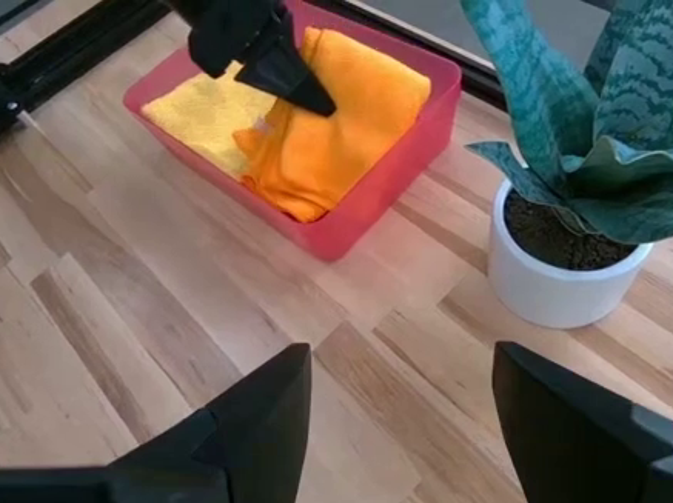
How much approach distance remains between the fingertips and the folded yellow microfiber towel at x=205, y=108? 16.1 inches
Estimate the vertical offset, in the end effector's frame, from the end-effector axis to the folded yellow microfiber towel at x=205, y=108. up: 1.6 inches
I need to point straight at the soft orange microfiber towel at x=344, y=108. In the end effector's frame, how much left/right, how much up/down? left: 1.0 inches and up: 1.7 inches
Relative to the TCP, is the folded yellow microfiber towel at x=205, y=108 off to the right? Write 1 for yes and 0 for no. 0
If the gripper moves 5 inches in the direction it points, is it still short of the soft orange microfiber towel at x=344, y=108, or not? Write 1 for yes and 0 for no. 1
